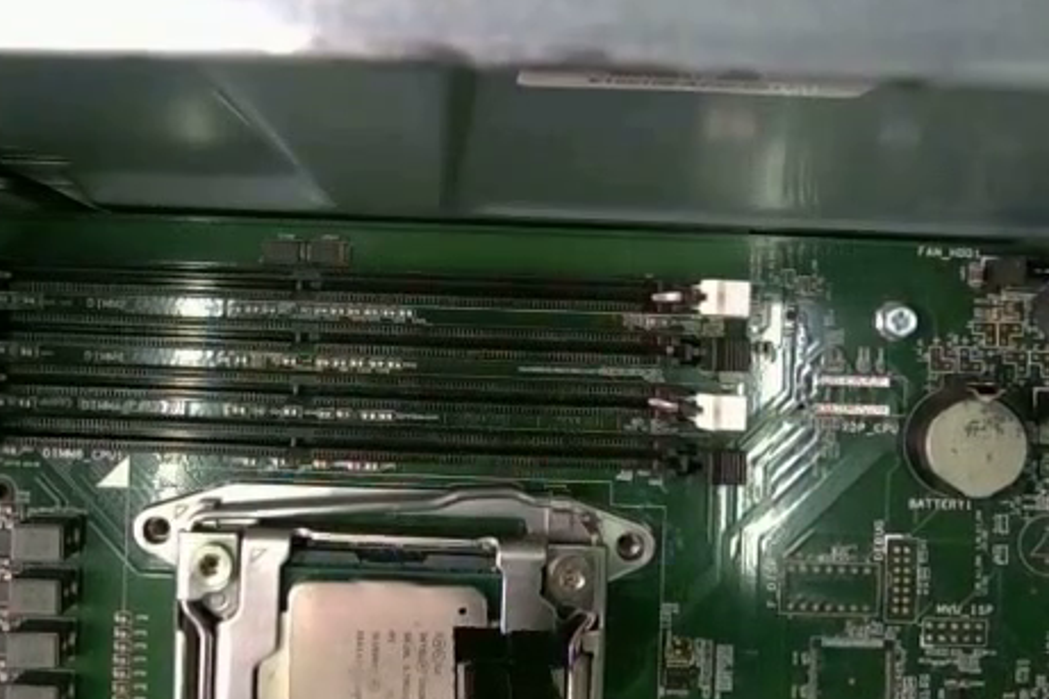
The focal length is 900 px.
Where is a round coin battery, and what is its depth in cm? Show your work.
Location: (968, 440)
Opposite edges: (906, 422), (1026, 467)
Span in pixels = sqrt((1026 - 906)^2 + (467 - 422)^2) = 128 px
Physical span ≈ 2.3 cm
Distance = focal length * physical span / span in pixels = 900 * 2.3 / 128 = 16.2 cm
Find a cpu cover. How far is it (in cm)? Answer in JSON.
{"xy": [255, 602], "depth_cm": 17.2}
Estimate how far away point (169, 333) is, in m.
0.18
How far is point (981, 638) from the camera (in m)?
0.18
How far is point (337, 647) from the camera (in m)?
0.17
